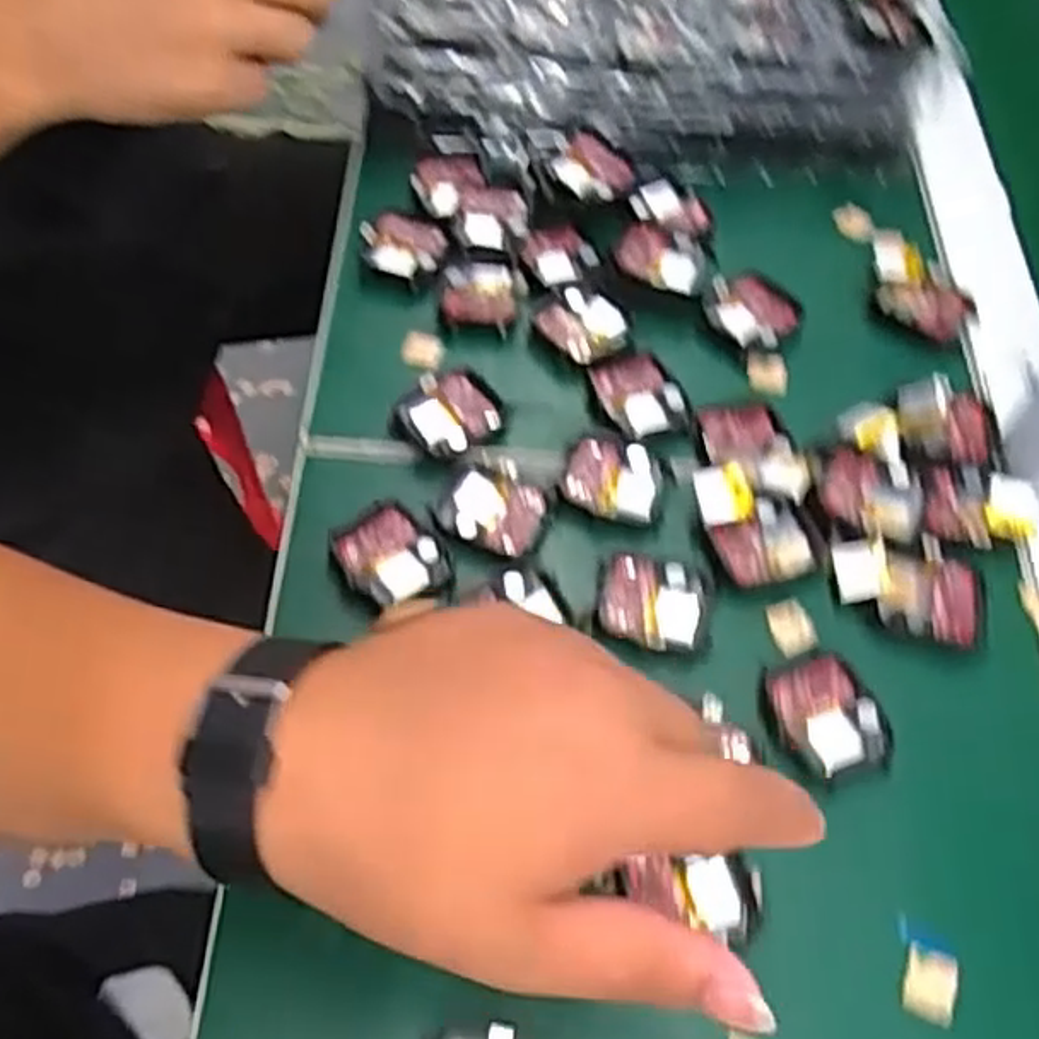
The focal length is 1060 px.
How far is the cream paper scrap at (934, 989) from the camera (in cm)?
34.1
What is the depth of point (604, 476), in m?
0.43
